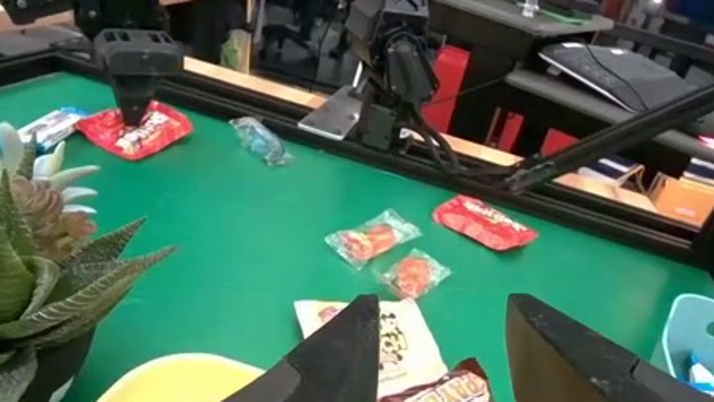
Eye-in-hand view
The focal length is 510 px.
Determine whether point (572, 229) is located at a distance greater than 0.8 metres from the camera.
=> nope
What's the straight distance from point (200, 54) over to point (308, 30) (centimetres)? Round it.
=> 112 centimetres
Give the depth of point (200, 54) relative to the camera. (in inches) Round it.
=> 89 inches
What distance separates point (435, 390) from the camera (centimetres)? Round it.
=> 25 centimetres
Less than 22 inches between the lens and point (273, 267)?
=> yep
